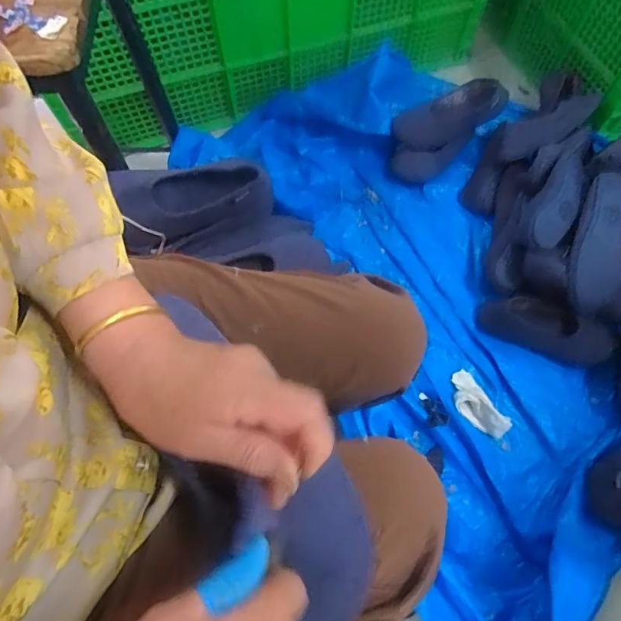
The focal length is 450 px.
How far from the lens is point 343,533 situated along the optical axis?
0.260 m

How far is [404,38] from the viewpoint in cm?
106.6

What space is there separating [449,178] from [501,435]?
1.872 ft

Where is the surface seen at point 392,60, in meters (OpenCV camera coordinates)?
(0.202, -0.614, 1.100)

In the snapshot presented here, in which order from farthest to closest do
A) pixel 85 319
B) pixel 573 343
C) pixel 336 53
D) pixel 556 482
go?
pixel 336 53
pixel 573 343
pixel 556 482
pixel 85 319

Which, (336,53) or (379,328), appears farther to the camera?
(336,53)

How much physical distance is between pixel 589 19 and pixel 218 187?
0.980 meters

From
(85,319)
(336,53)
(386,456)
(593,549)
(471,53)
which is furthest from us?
(471,53)

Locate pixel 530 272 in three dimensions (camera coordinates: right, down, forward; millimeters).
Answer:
(412, -72, 829)

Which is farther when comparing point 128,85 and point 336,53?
point 336,53

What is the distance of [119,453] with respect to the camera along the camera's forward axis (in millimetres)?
279

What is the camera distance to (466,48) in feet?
4.026

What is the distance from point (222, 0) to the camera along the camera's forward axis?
0.841 metres

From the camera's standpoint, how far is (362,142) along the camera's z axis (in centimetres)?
102.3

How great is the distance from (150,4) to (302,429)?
2.830 ft

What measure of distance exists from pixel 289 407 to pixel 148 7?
2.811ft

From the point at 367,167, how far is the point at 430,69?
45.2cm

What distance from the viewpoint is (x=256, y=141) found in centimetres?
108.7

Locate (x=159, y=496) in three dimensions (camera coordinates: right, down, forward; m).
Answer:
(-0.105, 0.130, 0.314)

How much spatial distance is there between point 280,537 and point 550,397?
745 millimetres

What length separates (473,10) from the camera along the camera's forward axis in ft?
3.723

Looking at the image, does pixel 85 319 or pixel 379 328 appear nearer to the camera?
pixel 85 319

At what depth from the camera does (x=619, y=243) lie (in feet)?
2.672
